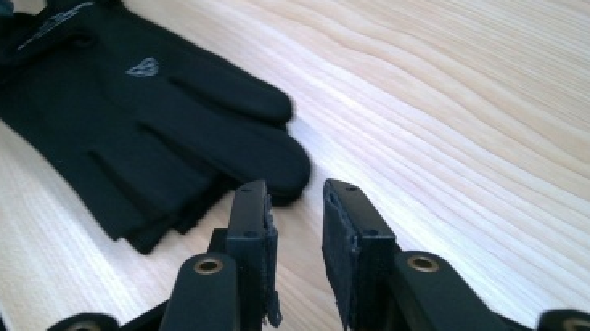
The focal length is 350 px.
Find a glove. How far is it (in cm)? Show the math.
Location: (151, 122)
Endpoints: (64, 177), (201, 50)
Size in the image = sqrt((201 - 64)**2 + (177 - 50)**2) = 187 px
Actual size ~ 9.8 cm
Depth = focal length * actual size / size in the image = 350 * 9.8 / 187 = 18.3 cm
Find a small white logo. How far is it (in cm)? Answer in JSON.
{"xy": [145, 69], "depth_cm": 18.6}
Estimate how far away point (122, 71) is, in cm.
18.7
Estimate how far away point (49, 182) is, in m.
0.189
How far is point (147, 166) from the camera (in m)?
0.164
